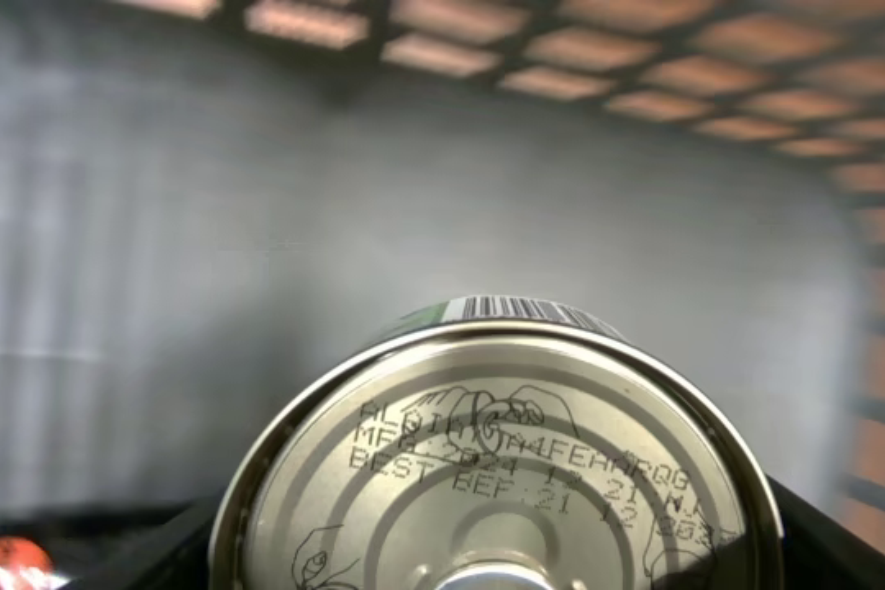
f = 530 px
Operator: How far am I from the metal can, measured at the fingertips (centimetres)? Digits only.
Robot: 3.1
